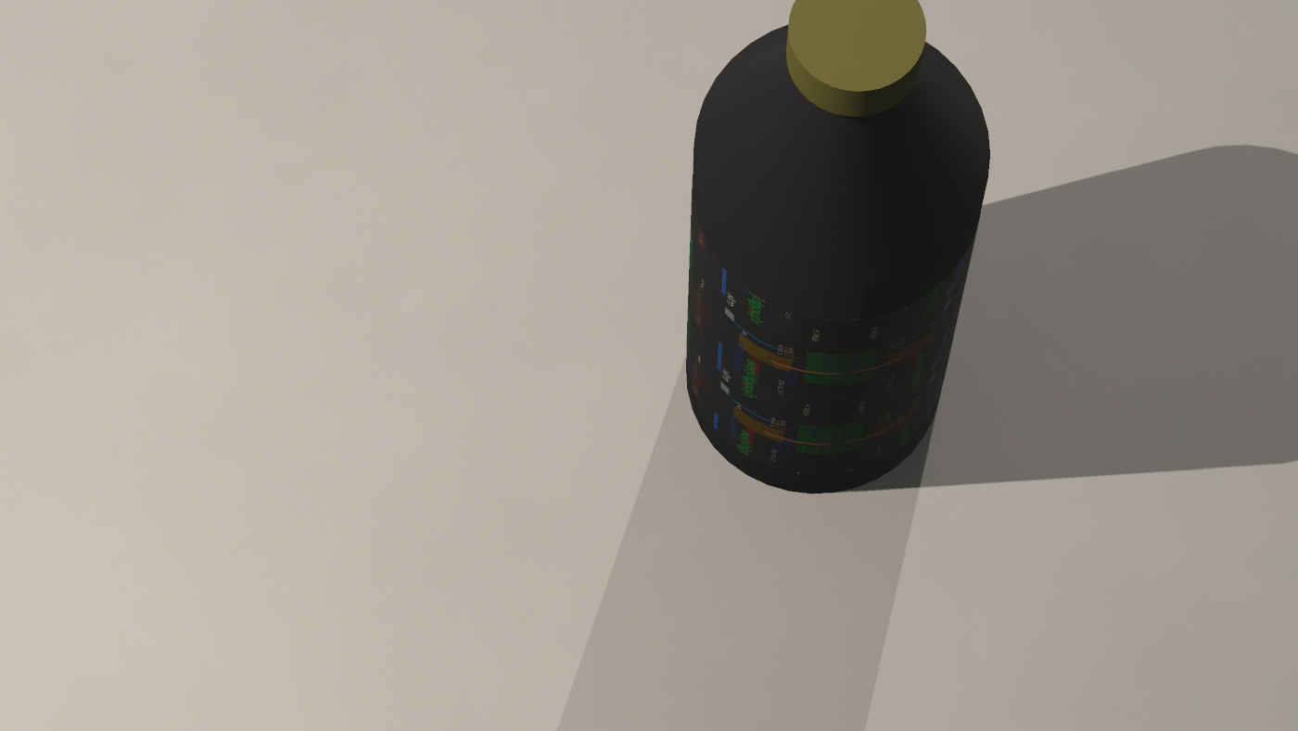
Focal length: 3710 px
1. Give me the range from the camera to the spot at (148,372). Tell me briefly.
It's roughly 39.4 inches from the lens.
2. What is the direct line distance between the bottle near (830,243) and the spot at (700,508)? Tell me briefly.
Straight line: 6.3 inches.
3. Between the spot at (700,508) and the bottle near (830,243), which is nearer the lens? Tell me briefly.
Pretty sure it's the bottle near (830,243).
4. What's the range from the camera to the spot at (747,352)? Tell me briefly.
Estimated at 35.8 inches.
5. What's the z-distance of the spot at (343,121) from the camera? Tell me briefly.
It's 40.5 inches away.
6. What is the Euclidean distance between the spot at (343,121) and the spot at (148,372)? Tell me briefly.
Around 3.5 inches.
